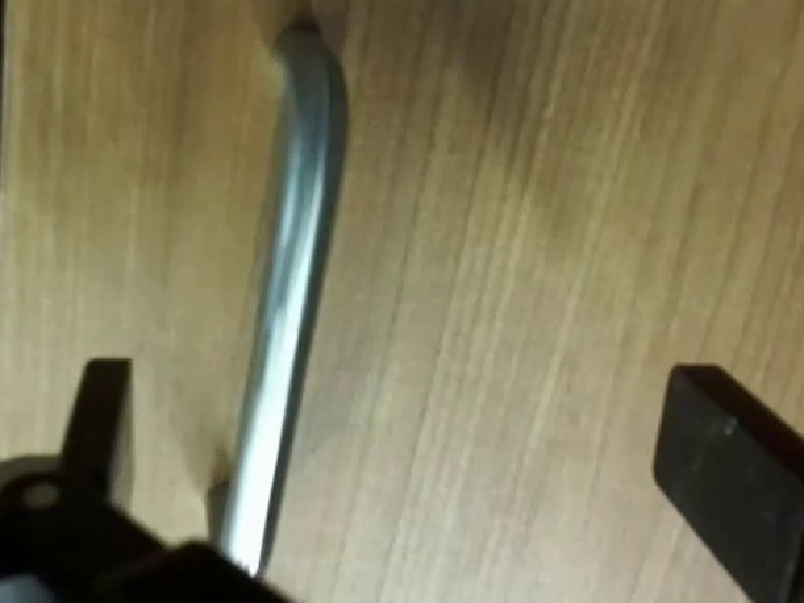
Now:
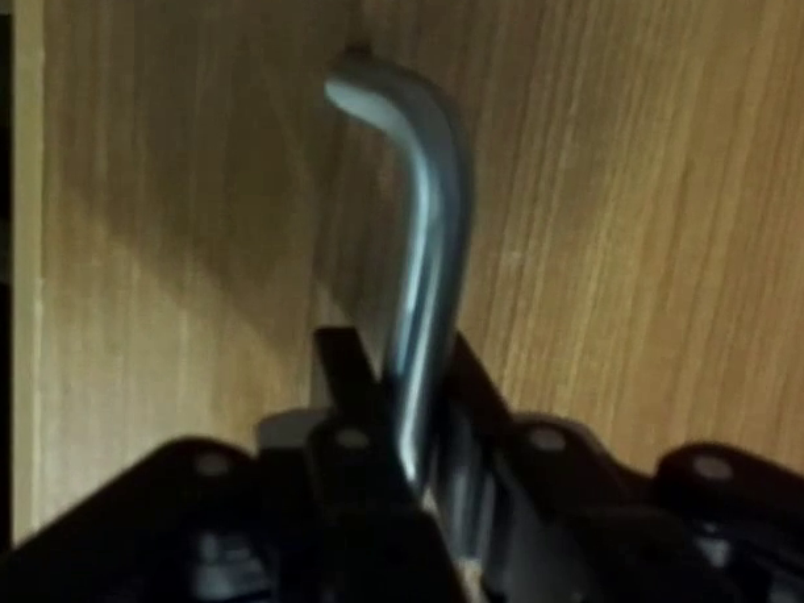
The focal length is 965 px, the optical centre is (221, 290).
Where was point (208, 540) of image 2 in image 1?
on the gripper
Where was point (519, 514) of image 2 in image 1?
on the gripper
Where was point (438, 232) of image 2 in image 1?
moved
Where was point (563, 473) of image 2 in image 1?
on the gripper
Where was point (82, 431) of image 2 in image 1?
out of view
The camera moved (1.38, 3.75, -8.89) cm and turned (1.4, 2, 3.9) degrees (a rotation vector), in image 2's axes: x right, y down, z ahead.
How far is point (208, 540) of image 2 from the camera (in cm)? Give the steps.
Same point in image 1: it moves with the camera, so can't triangulate
Depth ~ 11.1 cm
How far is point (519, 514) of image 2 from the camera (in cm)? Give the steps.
Same point in image 1: it moves with the camera, so can't triangulate
Depth ~ 11.9 cm
